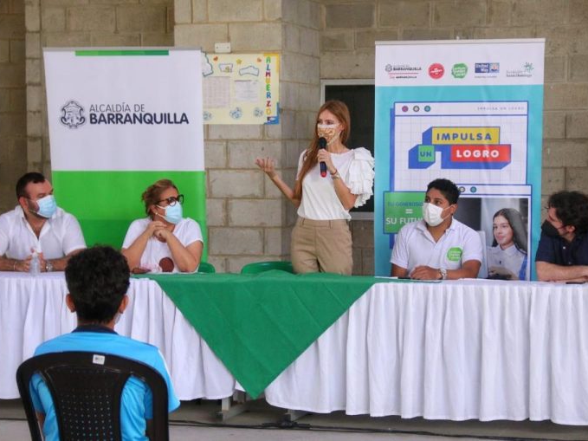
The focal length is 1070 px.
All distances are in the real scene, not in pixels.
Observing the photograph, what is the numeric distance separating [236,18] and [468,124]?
1.94 meters

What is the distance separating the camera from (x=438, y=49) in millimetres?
6357

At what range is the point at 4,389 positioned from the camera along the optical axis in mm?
5329

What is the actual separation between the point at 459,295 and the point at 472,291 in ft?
0.21

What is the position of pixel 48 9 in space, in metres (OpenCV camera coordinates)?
(-1.92, -1.65, 8.34)

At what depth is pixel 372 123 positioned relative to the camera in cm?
804

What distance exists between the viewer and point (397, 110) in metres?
6.42

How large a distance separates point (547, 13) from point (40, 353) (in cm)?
578

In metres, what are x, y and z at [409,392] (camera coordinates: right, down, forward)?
(0.54, 0.80, 4.96)

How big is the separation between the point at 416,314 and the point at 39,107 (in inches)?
176

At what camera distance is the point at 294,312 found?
16.4 feet

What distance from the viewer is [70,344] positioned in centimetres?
280

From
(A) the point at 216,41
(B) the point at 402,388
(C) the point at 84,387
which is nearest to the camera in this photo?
(C) the point at 84,387

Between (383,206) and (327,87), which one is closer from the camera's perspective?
(383,206)

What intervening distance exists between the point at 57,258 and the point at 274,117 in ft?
6.80

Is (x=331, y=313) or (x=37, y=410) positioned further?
(x=331, y=313)

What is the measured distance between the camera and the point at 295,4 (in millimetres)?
7602

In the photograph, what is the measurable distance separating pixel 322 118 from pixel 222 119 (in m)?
1.61

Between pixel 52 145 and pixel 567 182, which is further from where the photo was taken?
pixel 567 182

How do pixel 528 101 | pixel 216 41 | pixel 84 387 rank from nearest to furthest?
pixel 84 387 → pixel 528 101 → pixel 216 41

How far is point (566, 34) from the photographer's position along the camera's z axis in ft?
25.1

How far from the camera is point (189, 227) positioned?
592 cm

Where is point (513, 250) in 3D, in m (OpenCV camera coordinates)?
(1.29, 0.18, 6.28)
